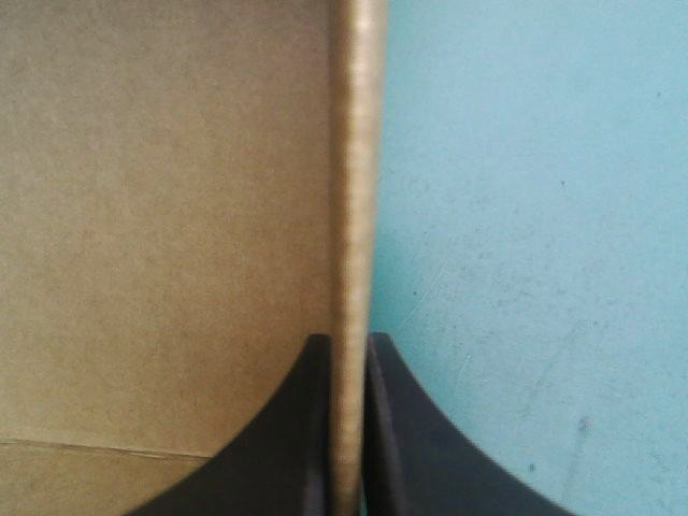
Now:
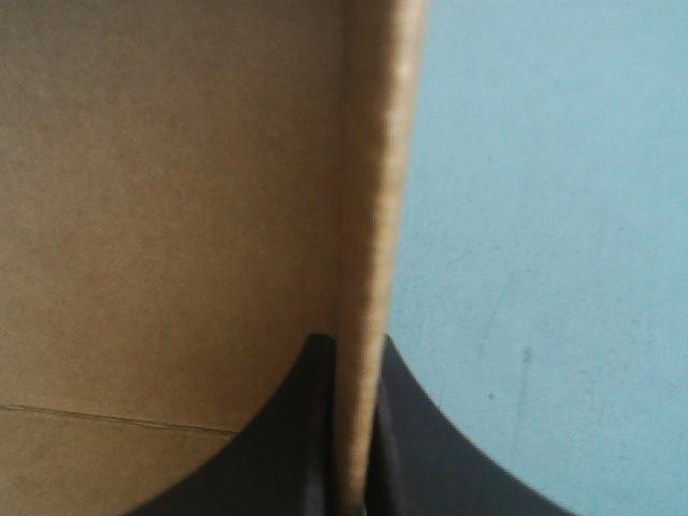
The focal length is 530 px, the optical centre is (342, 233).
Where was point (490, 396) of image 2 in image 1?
[532, 467]
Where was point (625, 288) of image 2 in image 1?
out of view
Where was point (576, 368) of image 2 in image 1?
[646, 448]
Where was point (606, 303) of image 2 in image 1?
out of view
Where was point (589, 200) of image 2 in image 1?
[686, 243]
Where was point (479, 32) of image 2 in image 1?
[565, 35]
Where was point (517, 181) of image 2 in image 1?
[594, 213]
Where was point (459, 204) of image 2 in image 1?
[518, 236]
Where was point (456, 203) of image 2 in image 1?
[514, 234]
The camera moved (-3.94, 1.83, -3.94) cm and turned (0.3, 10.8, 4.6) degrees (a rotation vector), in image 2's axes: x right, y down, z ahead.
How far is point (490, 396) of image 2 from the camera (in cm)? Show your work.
Same point in image 1: (532, 467)
Lens distortion: small
Without the rotation = (532, 467) rotated by (-0.3, -10.8, -4.6) degrees = (443, 447)
Disparity in y = 447 - 396 = 51 px
Pixels from centre = 447 - 233 = 214 px
Depth = (focal length × move down - pixels from centre × move ahead) / disparity = (530 × 1.83 - 214 × (-3.94)) / 51 = (969.9 - (-843.16)) / 51 = 1813.06 / 51 = 35.6 cm
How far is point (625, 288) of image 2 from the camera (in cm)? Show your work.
Same point in image 1: out of view, so can't triangulate
Depth ≈ 38.0 cm
